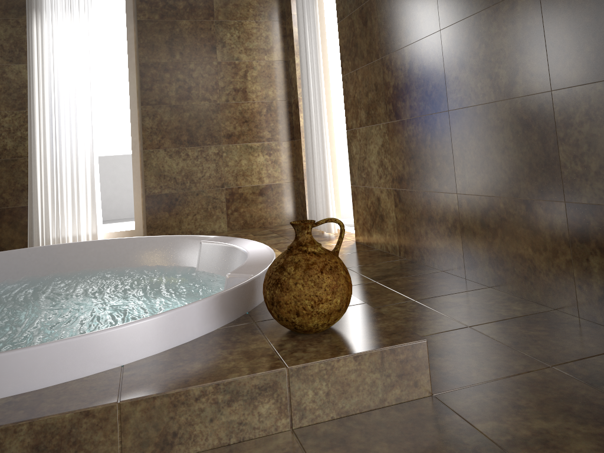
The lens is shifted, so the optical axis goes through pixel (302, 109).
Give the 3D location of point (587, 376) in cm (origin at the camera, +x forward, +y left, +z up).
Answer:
(119, -67, -62)

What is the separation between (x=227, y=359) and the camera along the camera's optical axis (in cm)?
114

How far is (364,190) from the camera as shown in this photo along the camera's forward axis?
3.09 metres

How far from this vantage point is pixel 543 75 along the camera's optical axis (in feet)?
5.52

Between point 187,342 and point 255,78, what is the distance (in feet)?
10.8

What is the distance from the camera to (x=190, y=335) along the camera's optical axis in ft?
4.20

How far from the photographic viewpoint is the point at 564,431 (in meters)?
0.98

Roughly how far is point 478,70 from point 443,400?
48.9 inches

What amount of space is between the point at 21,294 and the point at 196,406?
58.1 inches

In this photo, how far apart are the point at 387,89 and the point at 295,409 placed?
1893mm

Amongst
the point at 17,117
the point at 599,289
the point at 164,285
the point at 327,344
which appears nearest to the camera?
the point at 327,344

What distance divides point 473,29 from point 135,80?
9.90 feet

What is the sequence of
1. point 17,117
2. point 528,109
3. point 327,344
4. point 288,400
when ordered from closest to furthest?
point 288,400 < point 327,344 < point 528,109 < point 17,117

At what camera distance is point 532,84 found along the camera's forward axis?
1.73m

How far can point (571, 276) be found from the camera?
1609 millimetres

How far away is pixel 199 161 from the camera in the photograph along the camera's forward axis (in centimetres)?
421

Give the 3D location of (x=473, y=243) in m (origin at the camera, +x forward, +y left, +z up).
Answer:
(2.08, -0.70, -0.55)

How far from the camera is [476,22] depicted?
2.00 meters

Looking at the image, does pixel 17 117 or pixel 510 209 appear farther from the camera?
pixel 17 117

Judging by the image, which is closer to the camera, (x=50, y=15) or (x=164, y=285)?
(x=164, y=285)

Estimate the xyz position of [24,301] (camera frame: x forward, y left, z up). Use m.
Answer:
(2.01, 1.09, -0.76)

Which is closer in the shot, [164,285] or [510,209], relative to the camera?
[510,209]

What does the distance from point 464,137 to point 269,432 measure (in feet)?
4.62
